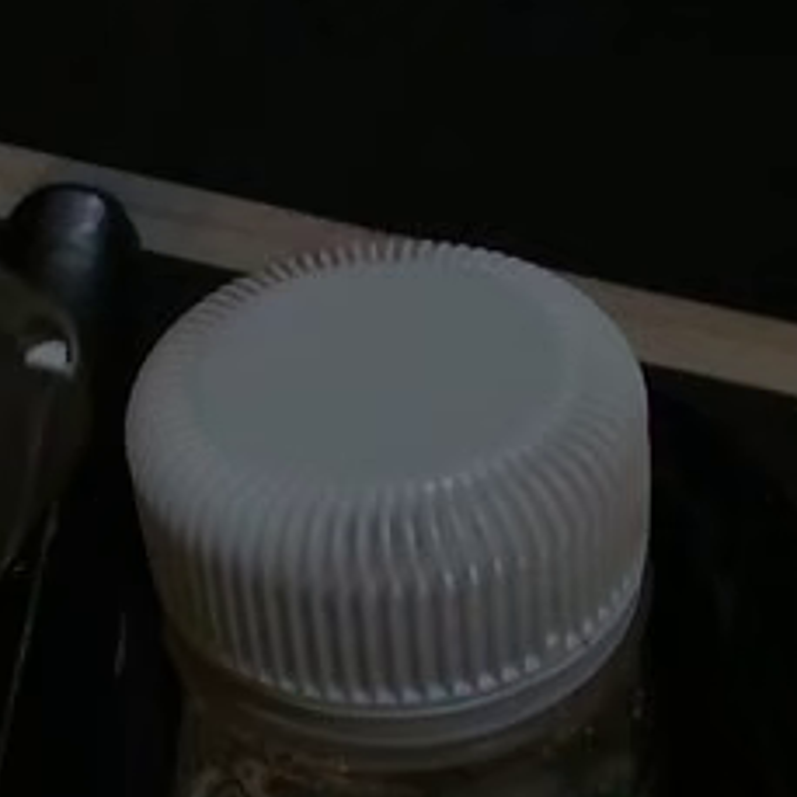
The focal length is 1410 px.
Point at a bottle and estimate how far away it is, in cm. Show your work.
Pixel: (391, 572)
Edge pixels: (177, 670), (639, 643)
Span in pixels = √((639 − 177)² + (670 − 643)²) = 463 px
Actual span ≈ 2.4 cm
Depth = focal length × actual span / span in pixels = 1410 × 2.4 / 463 = 7.3 cm
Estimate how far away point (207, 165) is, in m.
0.609
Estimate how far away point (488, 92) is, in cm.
61.8
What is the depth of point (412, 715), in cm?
6.9
